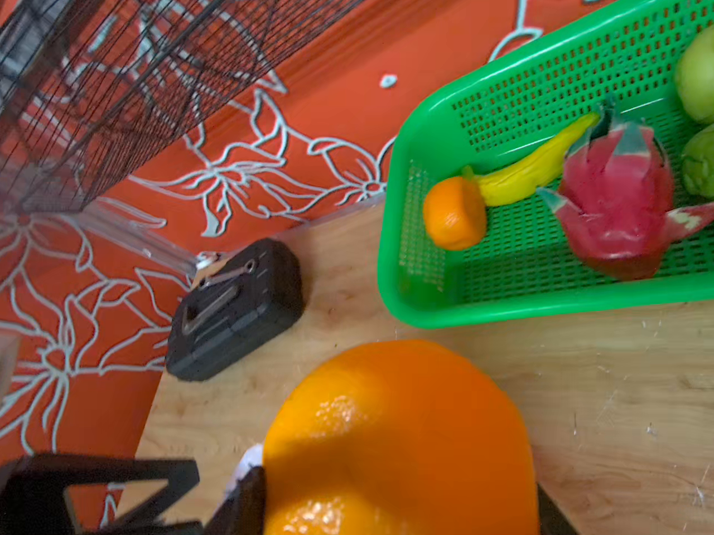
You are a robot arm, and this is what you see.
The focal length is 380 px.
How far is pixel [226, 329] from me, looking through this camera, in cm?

Estimated at 55.4 centimeters.

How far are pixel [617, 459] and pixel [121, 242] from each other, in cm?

approx 87.0 centimeters

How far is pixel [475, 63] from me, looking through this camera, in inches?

Maybe 15.8 inches.

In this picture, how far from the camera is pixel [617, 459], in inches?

10.5 inches or so.

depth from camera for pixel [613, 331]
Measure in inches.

Somewhere near 11.9 inches.

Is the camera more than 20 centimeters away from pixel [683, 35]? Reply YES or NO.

YES.

